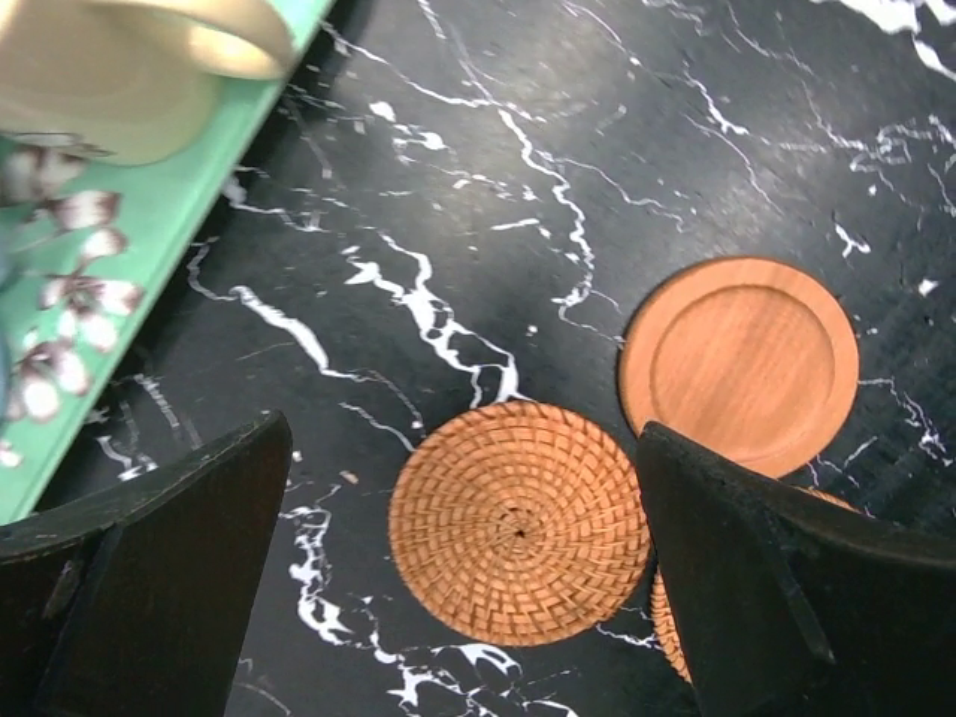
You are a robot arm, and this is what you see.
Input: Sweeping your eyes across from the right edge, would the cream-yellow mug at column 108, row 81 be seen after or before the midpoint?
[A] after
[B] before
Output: A
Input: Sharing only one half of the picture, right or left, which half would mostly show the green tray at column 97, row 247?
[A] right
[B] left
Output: B
